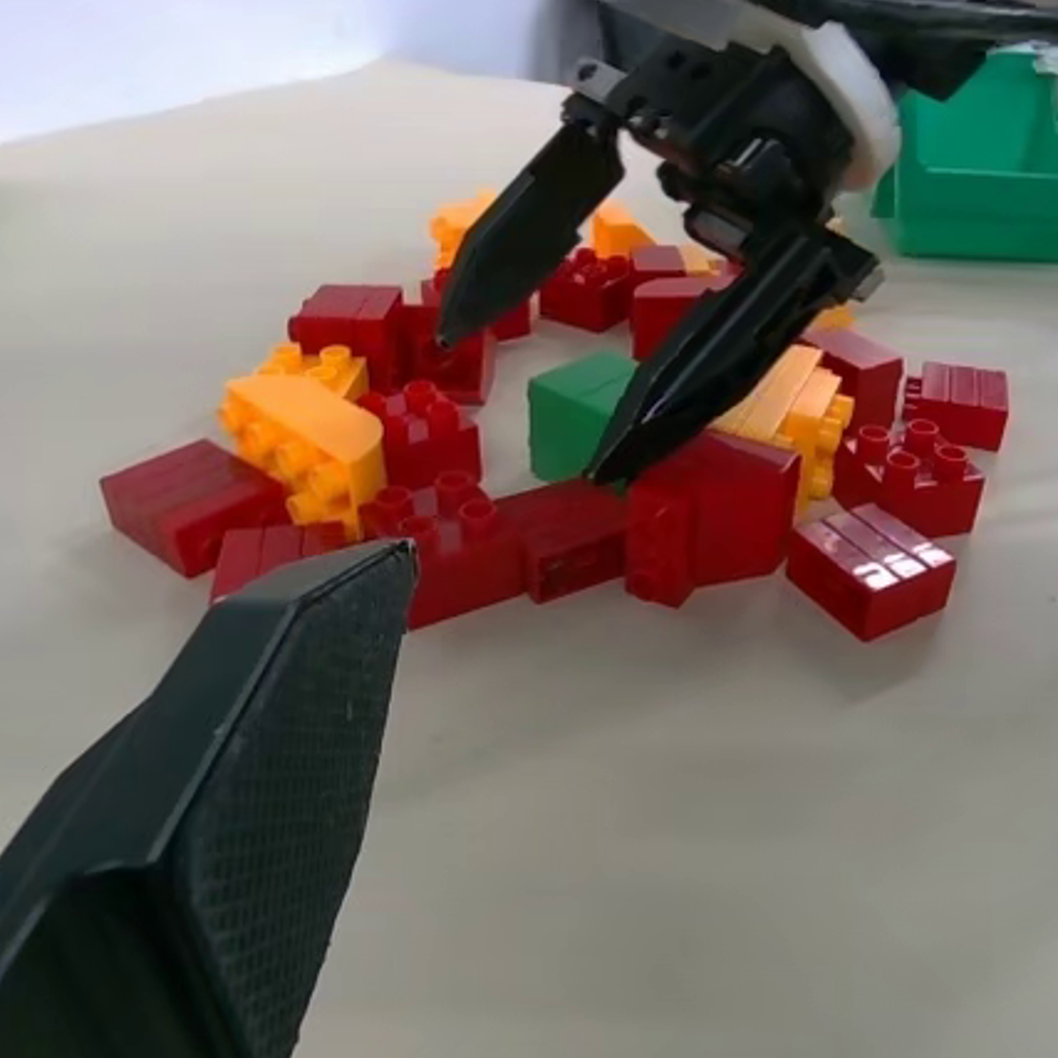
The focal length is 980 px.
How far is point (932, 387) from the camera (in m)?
0.324
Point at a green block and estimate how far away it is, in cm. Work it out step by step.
Location: (583, 412)
Edges: (535, 475), (593, 352)
Size in pixels = sqrt((593 - 535)^2 + (475 - 352)^2) = 136 px
Actual size: about 4.2 cm
Distance from the camera = focal length * actual size / size in pixels = 980 * 4.2 / 136 = 30.3 cm
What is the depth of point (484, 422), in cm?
33.3
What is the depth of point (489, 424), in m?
0.332
